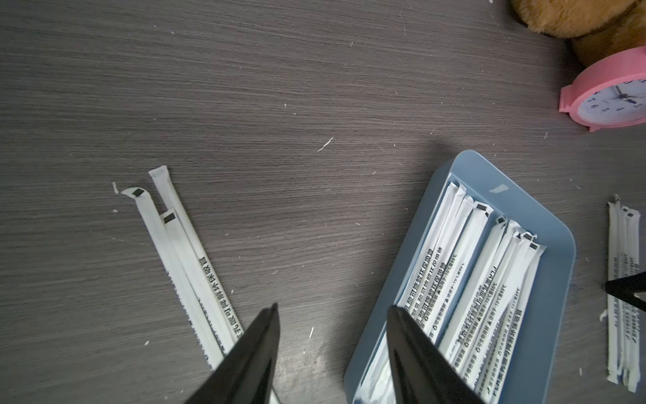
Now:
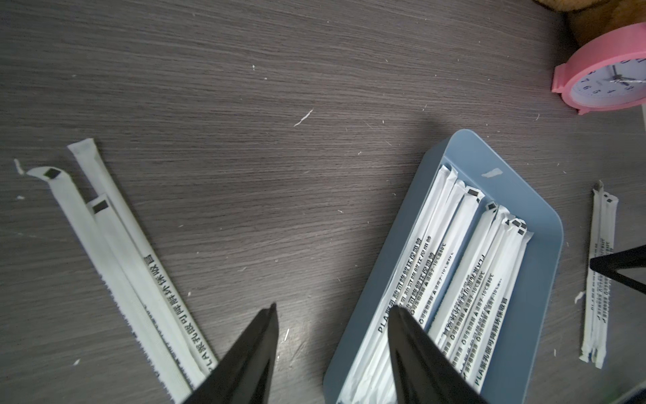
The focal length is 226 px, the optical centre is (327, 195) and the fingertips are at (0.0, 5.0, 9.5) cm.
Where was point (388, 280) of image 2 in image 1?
[401, 287]
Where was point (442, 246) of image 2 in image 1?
[453, 257]
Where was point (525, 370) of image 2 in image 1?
[541, 384]
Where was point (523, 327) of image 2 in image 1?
[539, 338]
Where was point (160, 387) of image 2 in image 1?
[208, 369]
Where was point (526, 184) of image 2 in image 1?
[533, 200]
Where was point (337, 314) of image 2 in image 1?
[356, 317]
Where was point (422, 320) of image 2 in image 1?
[436, 326]
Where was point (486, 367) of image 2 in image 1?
[503, 378]
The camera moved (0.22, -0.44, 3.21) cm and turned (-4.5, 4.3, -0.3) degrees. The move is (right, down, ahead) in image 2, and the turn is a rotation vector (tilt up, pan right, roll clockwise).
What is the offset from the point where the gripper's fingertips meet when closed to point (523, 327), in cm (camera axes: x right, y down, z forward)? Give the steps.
In image 1: (539, 338)
Lens distortion: small
Without the rotation = (539, 338) rotated by (4.5, -4.3, 0.3) degrees = (501, 307)
Shift in x = 501 - 523 = -22 px
Pixels from centre = 501 - 327 = 174 px
Depth = (focal length × move right - pixels from centre × move ahead) / shift = (226 × 0.22 - 174 × 3.21) / (-22) = (49.72 - 558.54) / (-22) = -508.82 / (-22) = 23.1 cm
Right of the camera ≈ 20.1 cm
Down from the camera ≈ 12.6 cm
From the fingertips = (right, down, depth) - fingertips = (20.1, 12.6, 23.1) - (0.0, 5.0, 9.5) = (20.1, 7.6, 13.6) cm
Between the fingers? no
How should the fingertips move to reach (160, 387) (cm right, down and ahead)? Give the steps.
In image 1: (208, 369)
Lens distortion: small
Without the rotation = (208, 369) rotated by (4.5, -4.3, 0.3) degrees = (192, 348)
Shift in y = 348 - 387 = -39 px
Pixels from centre = 348 - 195 = 153 px
Depth = (focal length × move down - pixels from centre × move ahead) / shift = (226 × (-0.44) - 153 × 3.21) / (-39) = (-99.44 - 491.13) / (-39) = -590.57 / (-39) = 15.1 cm
Right of the camera ≈ -11.2 cm
Down from the camera ≈ 12.0 cm
From the fingertips = (right, down, depth) - fingertips = (-11.2, 12.0, 15.1) - (0.0, 5.0, 9.5) = (-11.2, 7.0, 5.6) cm
Between the fingers? no
